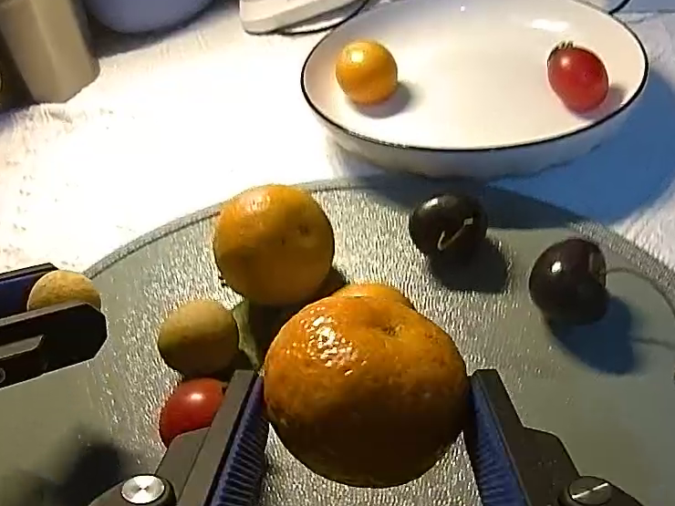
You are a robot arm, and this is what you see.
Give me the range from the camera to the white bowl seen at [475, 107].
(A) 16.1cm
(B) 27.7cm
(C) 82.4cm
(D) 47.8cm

B

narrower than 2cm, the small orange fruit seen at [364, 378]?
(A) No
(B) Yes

A

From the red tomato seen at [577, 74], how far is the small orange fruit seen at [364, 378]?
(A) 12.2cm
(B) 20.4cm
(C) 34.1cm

B

